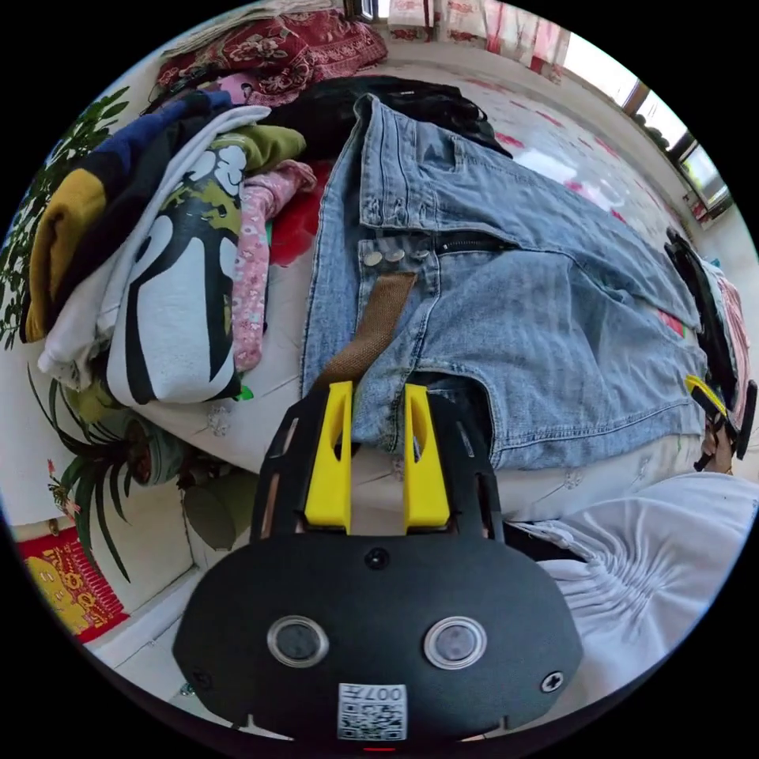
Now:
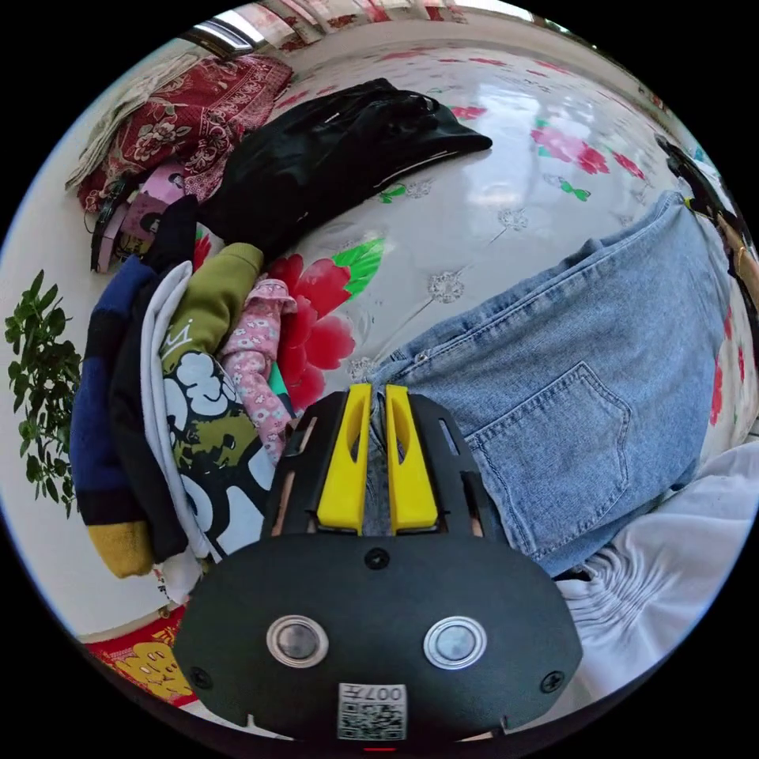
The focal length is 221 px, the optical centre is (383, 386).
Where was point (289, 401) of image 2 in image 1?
[271, 249]
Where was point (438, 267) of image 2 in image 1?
hidden
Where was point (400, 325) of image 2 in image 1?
hidden
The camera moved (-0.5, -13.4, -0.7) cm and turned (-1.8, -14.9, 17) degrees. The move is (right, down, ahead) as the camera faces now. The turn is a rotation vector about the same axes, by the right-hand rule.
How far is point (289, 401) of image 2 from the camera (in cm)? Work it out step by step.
Match in image 1: (271, 249)
Lens distortion: too large to triangulate
Depth by eye: about 22.6 cm
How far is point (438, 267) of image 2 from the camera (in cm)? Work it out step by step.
Match in image 1: hidden, so can't triangulate
Depth by eye: about 19.2 cm
